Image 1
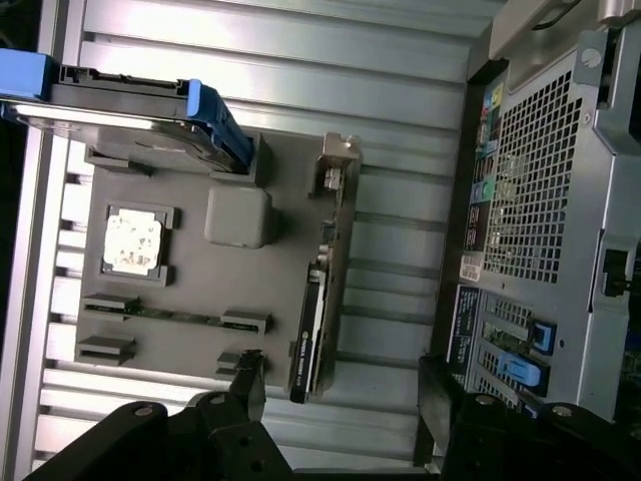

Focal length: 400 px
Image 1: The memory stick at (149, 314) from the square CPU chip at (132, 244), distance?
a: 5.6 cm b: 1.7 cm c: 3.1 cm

a: 5.6 cm

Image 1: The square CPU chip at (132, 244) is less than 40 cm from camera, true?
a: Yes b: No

a: Yes

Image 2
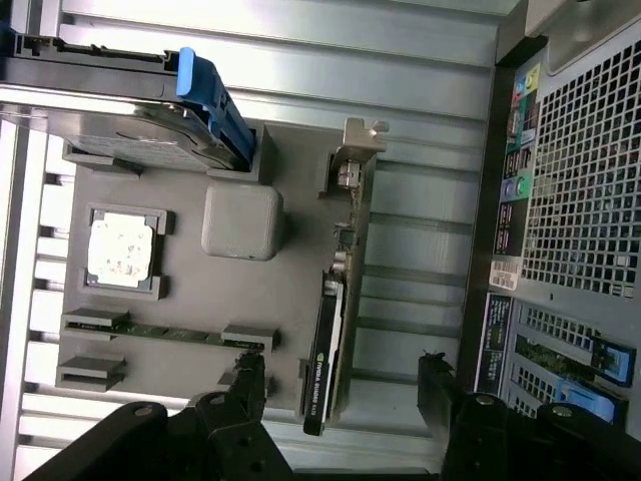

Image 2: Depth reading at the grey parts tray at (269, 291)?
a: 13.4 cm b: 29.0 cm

b: 29.0 cm

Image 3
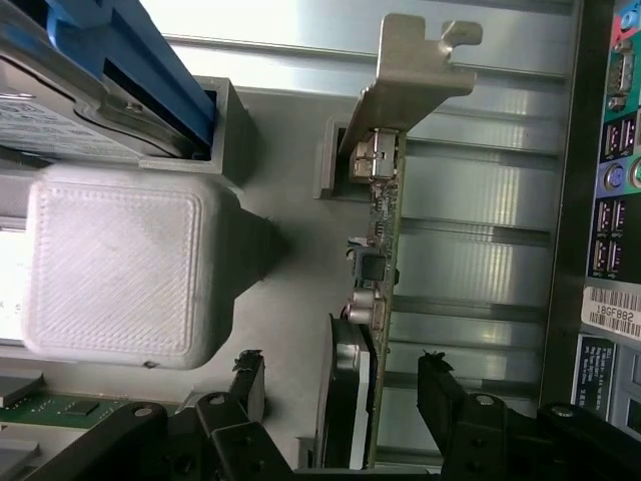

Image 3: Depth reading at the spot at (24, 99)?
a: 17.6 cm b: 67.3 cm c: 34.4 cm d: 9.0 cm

d: 9.0 cm

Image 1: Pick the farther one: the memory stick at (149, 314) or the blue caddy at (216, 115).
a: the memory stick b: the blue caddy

a: the memory stick

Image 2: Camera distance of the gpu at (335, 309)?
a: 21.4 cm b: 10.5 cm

a: 21.4 cm

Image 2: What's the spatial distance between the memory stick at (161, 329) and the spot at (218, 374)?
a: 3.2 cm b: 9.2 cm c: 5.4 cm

c: 5.4 cm

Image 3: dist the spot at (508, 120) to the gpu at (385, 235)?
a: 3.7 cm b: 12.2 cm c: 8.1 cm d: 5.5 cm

b: 12.2 cm

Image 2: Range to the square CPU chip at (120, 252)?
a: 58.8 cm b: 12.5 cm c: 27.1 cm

c: 27.1 cm

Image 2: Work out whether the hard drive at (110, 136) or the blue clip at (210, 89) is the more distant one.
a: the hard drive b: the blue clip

a: the hard drive

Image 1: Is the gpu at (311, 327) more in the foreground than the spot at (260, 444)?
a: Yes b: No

b: No

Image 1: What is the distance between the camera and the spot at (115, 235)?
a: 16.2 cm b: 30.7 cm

b: 30.7 cm

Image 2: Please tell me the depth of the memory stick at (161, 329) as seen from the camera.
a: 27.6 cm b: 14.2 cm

a: 27.6 cm

